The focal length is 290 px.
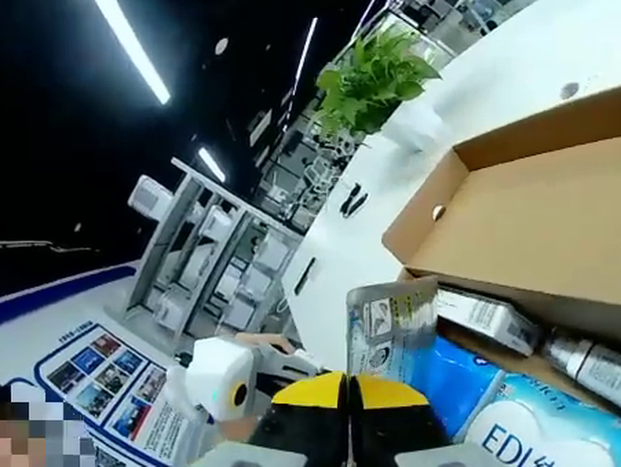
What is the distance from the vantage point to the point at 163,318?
7.175ft

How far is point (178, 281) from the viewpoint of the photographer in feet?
11.608

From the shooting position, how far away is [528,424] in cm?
9.9

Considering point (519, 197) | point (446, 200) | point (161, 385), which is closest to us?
point (519, 197)

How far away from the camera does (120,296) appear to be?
2338mm

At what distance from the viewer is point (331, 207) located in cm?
153.3

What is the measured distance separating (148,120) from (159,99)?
1.006 feet

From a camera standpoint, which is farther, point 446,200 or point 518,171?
point 446,200

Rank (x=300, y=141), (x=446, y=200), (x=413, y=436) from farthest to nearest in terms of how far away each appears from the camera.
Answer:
(x=300, y=141) → (x=446, y=200) → (x=413, y=436)

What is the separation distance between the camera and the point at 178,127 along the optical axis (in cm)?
314.0

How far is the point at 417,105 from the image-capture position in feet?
2.156

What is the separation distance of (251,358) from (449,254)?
20.0cm

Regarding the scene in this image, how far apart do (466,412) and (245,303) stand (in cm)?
246.5

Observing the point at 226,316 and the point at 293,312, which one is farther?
the point at 226,316

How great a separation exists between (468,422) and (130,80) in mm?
2843

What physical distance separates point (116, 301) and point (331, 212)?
2.200 meters

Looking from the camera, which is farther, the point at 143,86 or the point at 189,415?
the point at 143,86

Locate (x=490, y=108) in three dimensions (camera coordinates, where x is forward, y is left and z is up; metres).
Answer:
(0.465, -0.359, 0.262)

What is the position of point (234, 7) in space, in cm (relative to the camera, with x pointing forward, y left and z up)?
(236.5, 89.6, 245.2)

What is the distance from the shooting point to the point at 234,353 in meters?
0.234

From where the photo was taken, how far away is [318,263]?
107.9cm

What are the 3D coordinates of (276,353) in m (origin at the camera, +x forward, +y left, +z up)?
(0.267, 0.036, -0.117)

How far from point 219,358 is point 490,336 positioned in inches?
8.64
